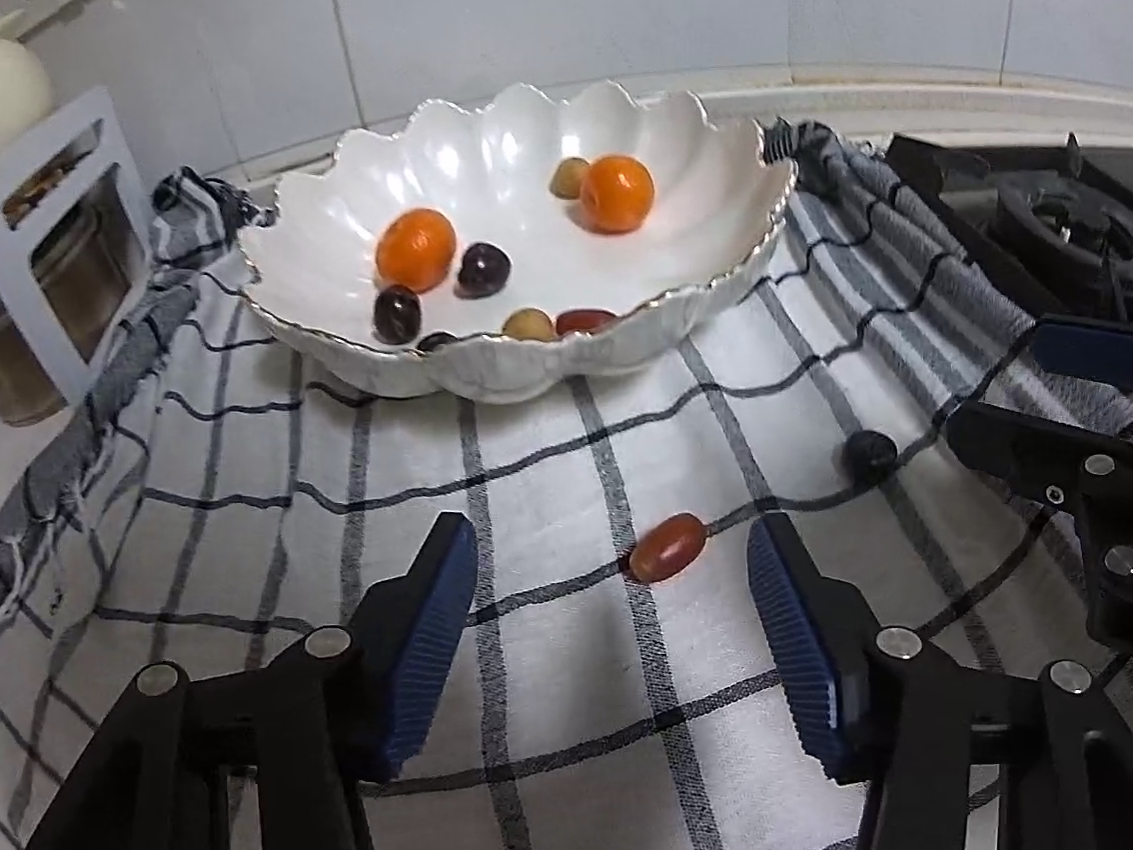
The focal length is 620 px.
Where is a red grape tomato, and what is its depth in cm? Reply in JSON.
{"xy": [666, 546], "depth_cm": 19.9}
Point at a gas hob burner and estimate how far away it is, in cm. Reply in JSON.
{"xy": [1069, 219], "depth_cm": 27.3}
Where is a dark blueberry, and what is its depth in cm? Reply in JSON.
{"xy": [869, 451], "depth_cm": 22.2}
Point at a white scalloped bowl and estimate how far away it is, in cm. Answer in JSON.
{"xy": [719, 289], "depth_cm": 23.1}
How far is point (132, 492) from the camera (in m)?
0.230
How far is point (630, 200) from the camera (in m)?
0.335
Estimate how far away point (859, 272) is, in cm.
30.8
